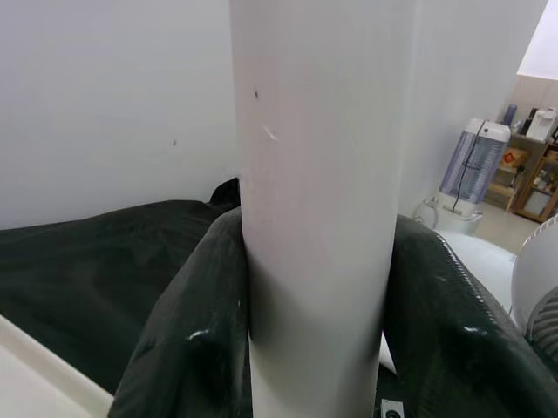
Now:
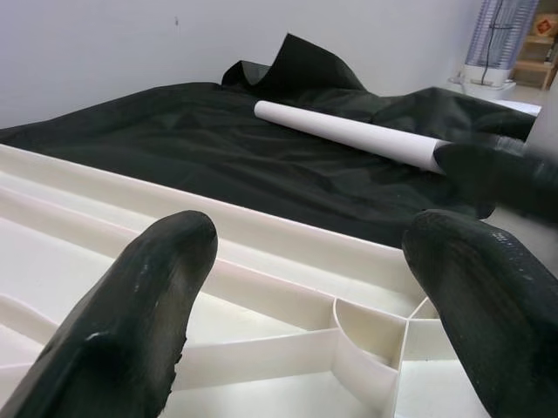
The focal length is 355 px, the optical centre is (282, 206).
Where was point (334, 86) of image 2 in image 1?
hidden
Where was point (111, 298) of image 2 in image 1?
on the gripper
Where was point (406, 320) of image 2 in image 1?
out of view
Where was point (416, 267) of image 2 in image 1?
on the gripper
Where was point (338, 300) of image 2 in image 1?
out of view
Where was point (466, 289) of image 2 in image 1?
on the gripper
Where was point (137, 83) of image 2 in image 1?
[119, 198]
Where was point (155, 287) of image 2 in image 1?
on the gripper
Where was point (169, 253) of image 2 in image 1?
on the gripper
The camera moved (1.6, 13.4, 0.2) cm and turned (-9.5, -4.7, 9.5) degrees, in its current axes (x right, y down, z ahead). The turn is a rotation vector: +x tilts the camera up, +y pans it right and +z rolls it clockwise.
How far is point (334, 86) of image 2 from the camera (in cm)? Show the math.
Same point in image 1: hidden, so can't triangulate
Depth by eye ~ 59.1 cm
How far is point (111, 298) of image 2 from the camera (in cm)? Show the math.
Same point in image 1: it moves with the camera, so can't triangulate
Depth by eye ~ 6.0 cm
